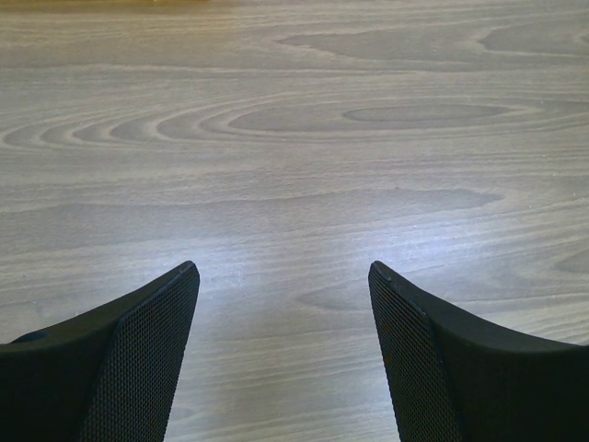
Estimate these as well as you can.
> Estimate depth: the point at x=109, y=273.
0.258 meters.
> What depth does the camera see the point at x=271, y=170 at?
0.287 meters.
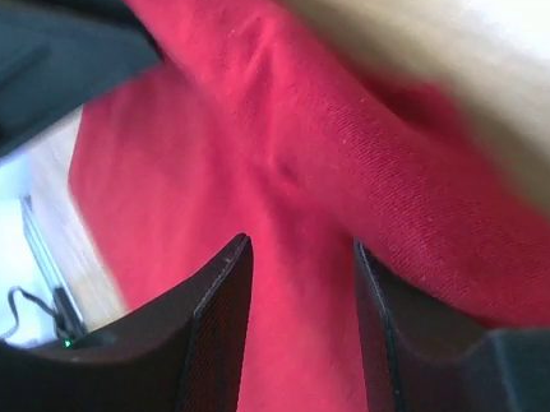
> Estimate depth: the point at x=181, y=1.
0.166 meters.
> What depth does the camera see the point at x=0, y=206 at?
0.765 meters.
